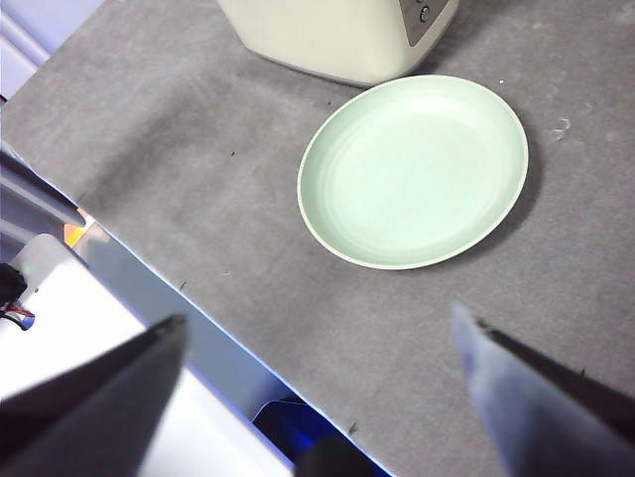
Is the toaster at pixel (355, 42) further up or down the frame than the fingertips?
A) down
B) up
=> B) up
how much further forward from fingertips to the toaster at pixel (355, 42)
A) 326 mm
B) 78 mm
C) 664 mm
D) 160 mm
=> A) 326 mm
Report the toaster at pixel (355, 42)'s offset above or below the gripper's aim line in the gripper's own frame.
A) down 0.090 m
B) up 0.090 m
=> B) up 0.090 m
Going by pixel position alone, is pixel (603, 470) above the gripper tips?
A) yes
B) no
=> B) no
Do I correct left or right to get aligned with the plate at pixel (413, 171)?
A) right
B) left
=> A) right
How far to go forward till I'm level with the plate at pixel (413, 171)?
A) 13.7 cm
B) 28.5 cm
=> B) 28.5 cm
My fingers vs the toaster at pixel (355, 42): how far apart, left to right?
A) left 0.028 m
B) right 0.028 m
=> B) right 0.028 m
